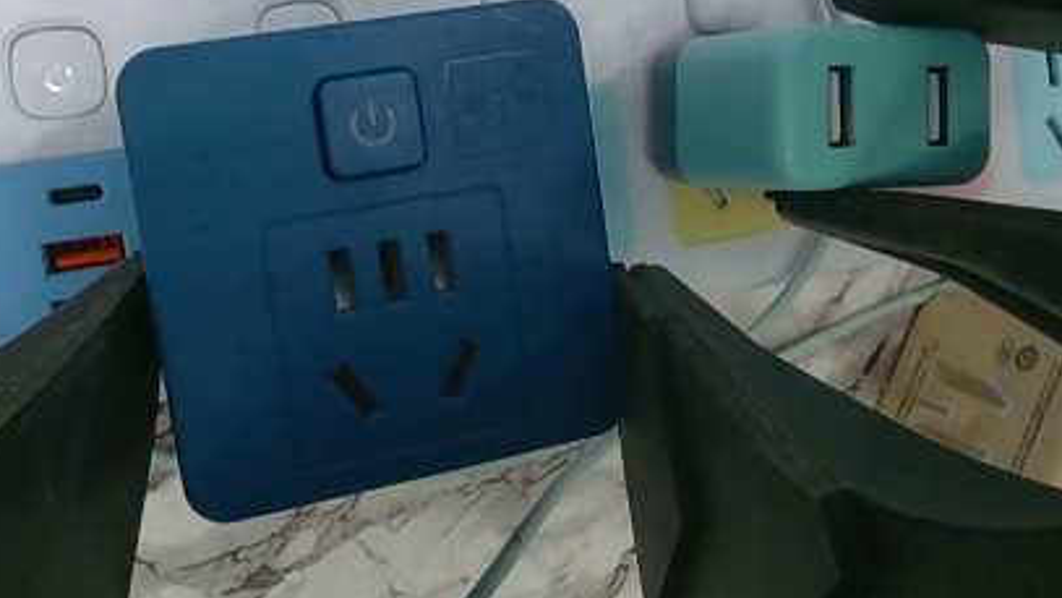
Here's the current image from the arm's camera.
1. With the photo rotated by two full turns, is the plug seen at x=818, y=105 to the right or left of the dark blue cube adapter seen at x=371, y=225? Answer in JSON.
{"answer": "right"}
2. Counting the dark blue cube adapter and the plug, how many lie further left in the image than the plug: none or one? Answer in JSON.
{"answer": "one"}
